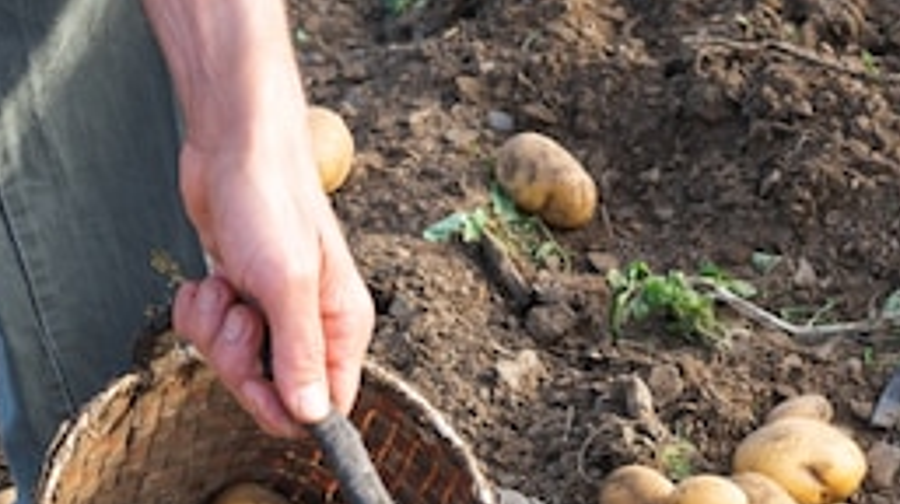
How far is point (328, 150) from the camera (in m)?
3.236
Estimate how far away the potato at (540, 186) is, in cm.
326.4
